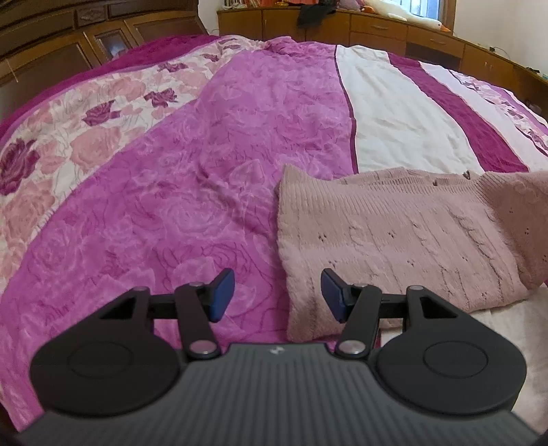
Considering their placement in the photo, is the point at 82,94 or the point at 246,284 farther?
the point at 82,94

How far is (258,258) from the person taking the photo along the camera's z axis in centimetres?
24.0

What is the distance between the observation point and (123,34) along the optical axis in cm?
72.8

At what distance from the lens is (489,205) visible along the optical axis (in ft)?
0.97

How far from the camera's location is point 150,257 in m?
0.24

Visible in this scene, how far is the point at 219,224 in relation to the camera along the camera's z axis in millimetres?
276

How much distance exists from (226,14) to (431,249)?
249.4cm

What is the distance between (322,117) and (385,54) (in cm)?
95.4

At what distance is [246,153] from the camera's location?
14.29 inches

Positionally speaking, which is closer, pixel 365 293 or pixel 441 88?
pixel 365 293

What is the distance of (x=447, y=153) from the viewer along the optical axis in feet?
1.33

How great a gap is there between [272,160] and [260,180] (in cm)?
6.4

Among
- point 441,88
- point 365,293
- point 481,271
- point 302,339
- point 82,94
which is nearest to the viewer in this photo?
point 365,293

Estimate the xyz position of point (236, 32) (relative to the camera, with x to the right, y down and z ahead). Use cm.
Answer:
(-38.0, -163.8, 188.9)

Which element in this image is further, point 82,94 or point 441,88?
point 441,88

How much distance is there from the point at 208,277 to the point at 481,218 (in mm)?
357

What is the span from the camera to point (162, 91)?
54.1 cm

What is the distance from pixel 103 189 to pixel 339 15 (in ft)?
7.47

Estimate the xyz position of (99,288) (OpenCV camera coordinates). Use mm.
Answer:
(-182, 78, 203)

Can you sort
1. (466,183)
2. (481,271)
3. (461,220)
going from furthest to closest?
1. (466,183)
2. (461,220)
3. (481,271)

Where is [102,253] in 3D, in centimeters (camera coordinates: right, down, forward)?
(-19.5, 4.7, 23.3)

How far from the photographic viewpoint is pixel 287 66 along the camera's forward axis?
0.79 meters

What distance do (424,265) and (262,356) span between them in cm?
20.9
